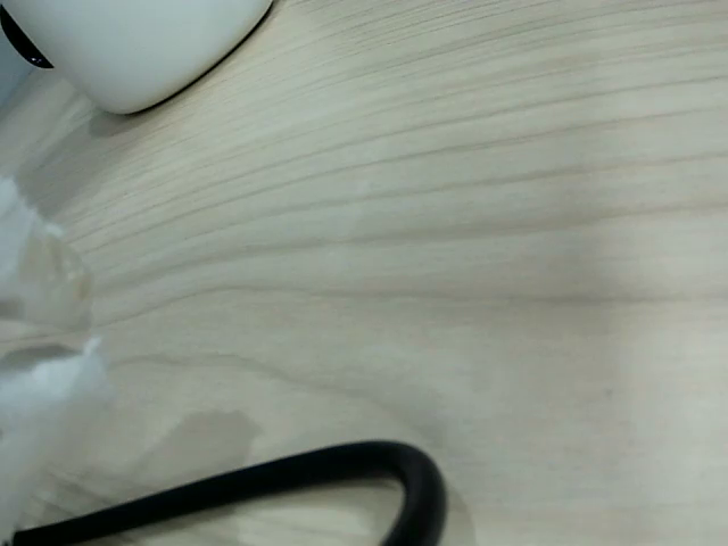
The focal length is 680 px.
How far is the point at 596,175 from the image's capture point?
8.3 centimetres

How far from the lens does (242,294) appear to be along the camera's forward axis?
0.103m

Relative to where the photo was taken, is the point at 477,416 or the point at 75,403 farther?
the point at 75,403

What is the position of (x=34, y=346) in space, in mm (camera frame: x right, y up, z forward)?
(-80, -13, 130)

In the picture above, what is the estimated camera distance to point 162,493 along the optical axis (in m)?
0.080

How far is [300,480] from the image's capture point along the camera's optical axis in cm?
7.3

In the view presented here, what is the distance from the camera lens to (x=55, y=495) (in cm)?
9.5

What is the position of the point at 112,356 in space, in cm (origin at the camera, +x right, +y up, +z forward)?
(-5.1, -1.2, 11.1)

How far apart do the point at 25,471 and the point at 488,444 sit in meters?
0.089

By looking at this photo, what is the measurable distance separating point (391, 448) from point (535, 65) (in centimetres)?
6.8

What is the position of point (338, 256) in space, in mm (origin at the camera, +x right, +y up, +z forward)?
(-8, 5, 98)

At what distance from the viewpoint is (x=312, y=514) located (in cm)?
7.1

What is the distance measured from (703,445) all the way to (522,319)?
2.7 cm

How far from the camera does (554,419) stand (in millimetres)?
65

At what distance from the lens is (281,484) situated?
7.4 centimetres

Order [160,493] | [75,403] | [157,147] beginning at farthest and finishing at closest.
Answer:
1. [157,147]
2. [75,403]
3. [160,493]

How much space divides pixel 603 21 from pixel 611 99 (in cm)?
2.4

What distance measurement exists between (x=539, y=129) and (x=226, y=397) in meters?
0.058

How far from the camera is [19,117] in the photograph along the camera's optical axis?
33.1 centimetres

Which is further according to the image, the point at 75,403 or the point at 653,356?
the point at 75,403

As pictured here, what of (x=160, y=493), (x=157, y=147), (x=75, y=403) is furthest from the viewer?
(x=157, y=147)

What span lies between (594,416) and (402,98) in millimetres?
74

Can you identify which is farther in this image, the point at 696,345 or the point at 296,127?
the point at 296,127
